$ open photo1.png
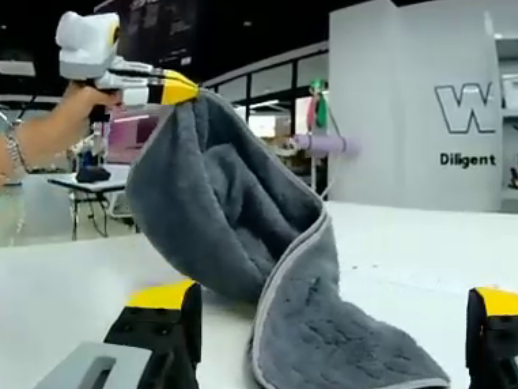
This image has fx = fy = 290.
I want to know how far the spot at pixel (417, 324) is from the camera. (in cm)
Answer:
It's 25 centimeters away.
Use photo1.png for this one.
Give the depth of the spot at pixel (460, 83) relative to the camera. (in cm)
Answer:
That's 193 centimeters.
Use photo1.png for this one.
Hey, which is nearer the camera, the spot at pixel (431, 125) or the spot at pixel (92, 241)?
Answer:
The spot at pixel (92, 241) is closest.
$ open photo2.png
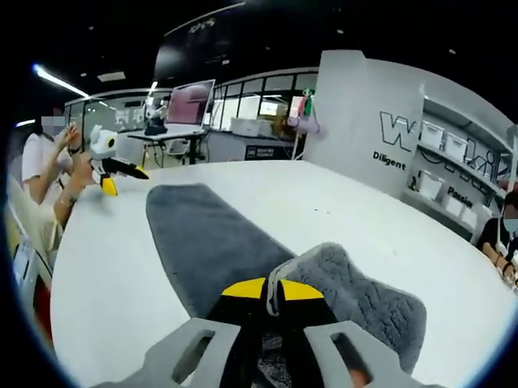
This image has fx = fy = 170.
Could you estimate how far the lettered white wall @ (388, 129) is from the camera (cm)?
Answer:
It's about 180 centimeters away.
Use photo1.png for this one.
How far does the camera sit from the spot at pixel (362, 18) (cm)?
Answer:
Maybe 240 centimeters.
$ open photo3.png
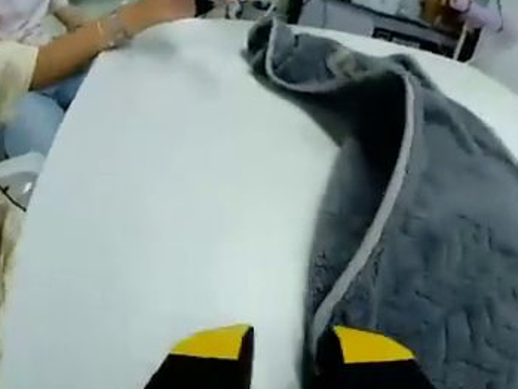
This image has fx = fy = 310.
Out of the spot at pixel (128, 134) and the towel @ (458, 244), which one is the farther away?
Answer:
The spot at pixel (128, 134) lies farther out.
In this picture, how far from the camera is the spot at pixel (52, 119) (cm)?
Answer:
Its depth is about 62 centimeters.
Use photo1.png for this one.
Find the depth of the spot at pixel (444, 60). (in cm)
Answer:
Close to 200 centimeters.
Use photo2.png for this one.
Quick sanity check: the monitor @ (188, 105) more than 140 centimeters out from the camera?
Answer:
no
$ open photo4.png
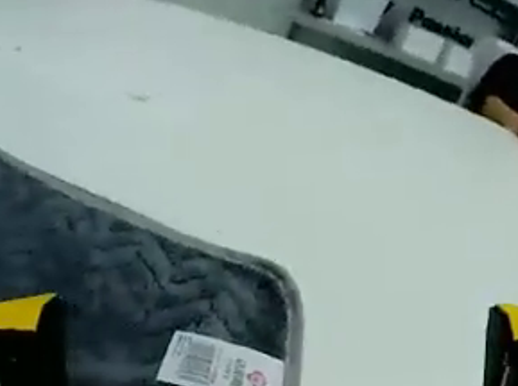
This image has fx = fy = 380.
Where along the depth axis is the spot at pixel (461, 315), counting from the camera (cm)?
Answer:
Roughly 24 centimeters.
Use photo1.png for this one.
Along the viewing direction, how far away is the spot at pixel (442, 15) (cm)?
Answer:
191 centimeters or so.
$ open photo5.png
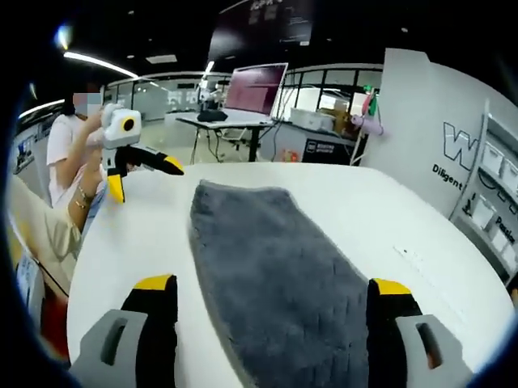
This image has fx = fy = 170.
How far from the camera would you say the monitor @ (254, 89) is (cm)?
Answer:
Close to 58 centimeters.
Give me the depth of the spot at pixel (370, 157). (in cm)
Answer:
Roughly 215 centimeters from the viewpoint.
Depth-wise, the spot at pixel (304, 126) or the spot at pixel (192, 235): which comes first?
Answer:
Pretty sure it's the spot at pixel (192, 235).
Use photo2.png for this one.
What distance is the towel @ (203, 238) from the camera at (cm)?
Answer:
24 centimeters, roughly.
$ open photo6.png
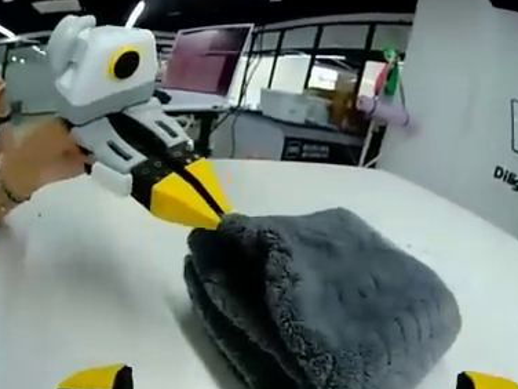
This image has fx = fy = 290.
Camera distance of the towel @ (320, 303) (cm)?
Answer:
Approximately 15 centimeters.
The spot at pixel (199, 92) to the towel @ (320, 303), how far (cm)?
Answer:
Close to 78 centimeters.
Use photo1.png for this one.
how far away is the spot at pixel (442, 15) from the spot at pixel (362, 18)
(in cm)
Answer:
It's about 84 centimeters.
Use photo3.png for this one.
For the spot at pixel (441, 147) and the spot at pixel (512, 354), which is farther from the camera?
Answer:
The spot at pixel (441, 147) sits farther back.
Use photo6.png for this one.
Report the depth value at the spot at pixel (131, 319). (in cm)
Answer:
That's 20 centimeters.
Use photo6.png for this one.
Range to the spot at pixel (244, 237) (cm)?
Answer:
Close to 17 centimeters.
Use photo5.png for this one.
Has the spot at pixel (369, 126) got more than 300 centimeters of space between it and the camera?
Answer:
no
